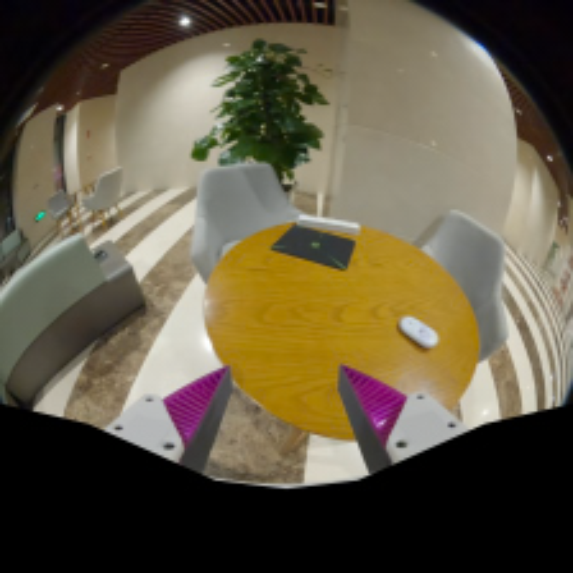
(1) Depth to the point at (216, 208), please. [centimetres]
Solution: Depth: 122.3 cm.
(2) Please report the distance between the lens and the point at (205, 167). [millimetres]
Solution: Estimated at 3372 mm.
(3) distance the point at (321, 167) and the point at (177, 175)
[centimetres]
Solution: My estimate is 268.3 cm.
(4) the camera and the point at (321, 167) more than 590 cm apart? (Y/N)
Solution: N.
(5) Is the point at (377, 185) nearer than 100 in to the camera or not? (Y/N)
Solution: Y.
